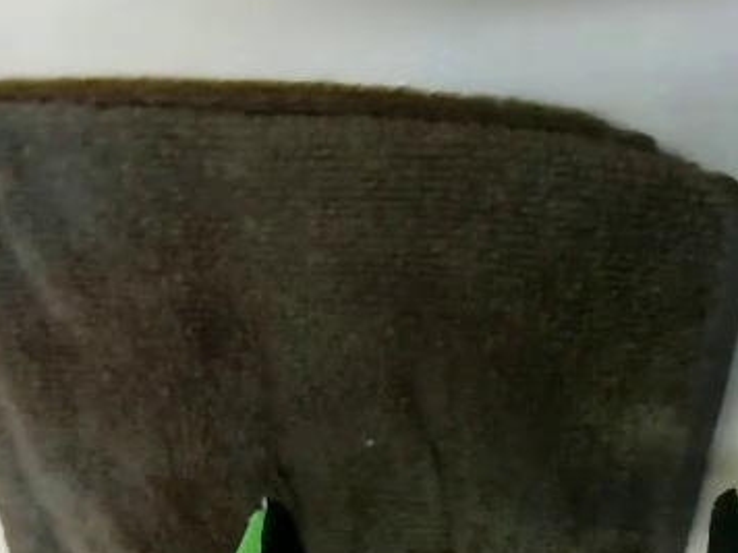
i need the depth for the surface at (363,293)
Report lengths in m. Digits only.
0.138

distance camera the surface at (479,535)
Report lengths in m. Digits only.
0.147

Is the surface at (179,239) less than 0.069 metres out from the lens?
no

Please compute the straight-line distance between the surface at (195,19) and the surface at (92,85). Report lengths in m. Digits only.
0.026

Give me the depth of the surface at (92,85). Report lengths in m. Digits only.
0.141

